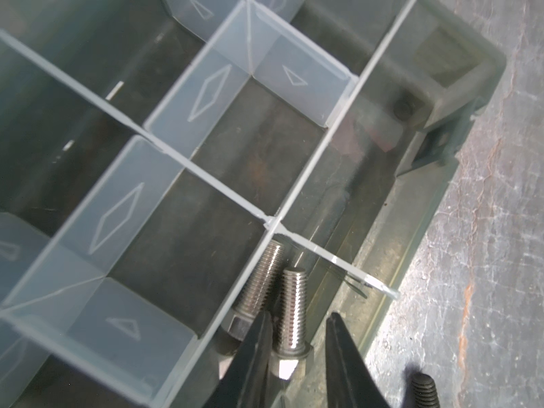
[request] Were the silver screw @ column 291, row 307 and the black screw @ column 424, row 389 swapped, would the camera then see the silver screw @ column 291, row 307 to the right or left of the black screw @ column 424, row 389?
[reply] right
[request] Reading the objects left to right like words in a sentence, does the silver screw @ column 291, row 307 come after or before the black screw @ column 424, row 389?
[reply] before
